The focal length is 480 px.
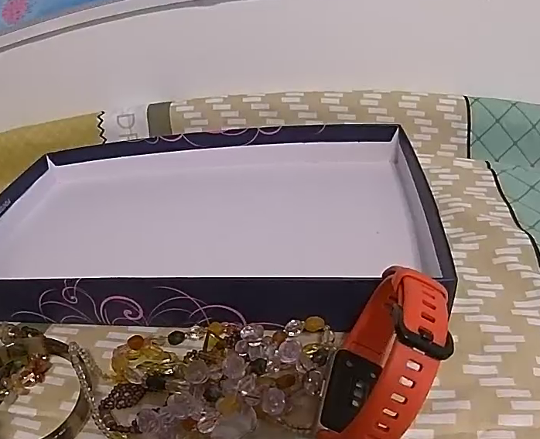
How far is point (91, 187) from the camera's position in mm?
375

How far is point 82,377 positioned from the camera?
0.196m

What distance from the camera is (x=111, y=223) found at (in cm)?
31.9

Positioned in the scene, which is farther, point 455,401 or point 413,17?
point 413,17

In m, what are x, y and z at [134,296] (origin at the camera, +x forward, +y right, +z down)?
(0.216, -0.064, 0.036)

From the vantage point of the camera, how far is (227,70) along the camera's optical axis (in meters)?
0.435

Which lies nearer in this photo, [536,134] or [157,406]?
[157,406]

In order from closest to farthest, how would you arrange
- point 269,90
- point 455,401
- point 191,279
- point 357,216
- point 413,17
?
point 455,401, point 191,279, point 357,216, point 413,17, point 269,90

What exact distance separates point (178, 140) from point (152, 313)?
0.623 ft

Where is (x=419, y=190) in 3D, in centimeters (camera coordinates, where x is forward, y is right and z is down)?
(28.4, 9.2, -2.0)

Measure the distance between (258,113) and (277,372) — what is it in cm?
29.5

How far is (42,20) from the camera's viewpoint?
41.8 cm

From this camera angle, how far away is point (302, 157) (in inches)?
14.38

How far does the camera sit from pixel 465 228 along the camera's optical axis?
285mm

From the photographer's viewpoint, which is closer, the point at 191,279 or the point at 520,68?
the point at 191,279

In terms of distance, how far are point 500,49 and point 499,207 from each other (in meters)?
0.184

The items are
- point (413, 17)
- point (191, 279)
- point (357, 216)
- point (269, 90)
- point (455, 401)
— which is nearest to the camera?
point (455, 401)

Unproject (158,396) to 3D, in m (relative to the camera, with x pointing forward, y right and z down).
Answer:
(0.187, -0.046, 0.074)

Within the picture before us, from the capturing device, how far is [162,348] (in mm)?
214

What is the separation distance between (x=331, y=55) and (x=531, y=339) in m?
0.304

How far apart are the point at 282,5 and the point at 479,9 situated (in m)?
0.179

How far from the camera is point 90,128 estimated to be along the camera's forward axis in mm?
448

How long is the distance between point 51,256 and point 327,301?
0.190 meters
